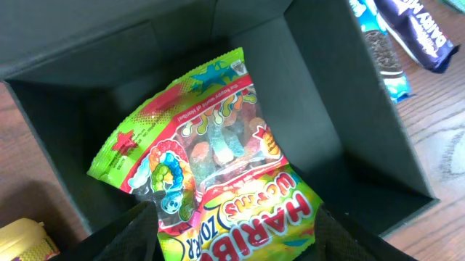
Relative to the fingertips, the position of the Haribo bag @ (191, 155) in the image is higher.
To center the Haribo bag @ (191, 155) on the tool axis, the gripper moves 32mm to the left and 24mm down.
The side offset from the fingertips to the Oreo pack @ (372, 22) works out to 115mm to the right.
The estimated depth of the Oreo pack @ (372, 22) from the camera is 194mm.
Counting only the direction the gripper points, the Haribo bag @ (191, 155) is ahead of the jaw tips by 82mm.
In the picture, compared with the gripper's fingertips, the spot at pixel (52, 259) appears lower.
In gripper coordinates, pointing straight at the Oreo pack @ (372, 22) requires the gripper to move up.
